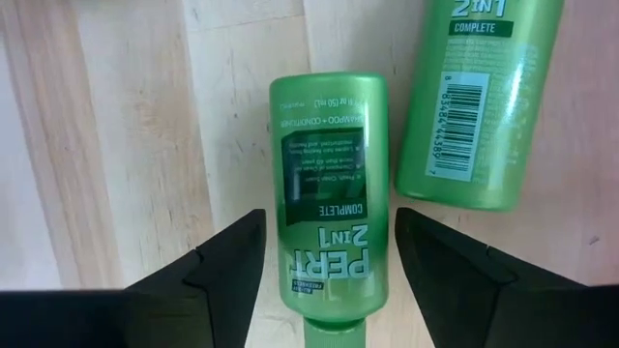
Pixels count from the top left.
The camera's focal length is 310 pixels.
The distance from the camera to the spot at [207, 67] is 12.1 cm.
Seen from the camera, the spot at [39, 31] lies at a depth of 12.5 cm.
Looking through the camera, the spot at [587, 20] is about 10.7 cm away.
The range from the camera to the spot at [225, 34] is 11.8 cm.
The direct distance between the spot at [225, 34] and the spot at [522, 192] works out to 12.5 cm.
The estimated distance from the spot at [587, 20] to the spot at [531, 89] is 4.5 cm.
From the lens, the spot at [531, 89] is about 9.0 cm away.
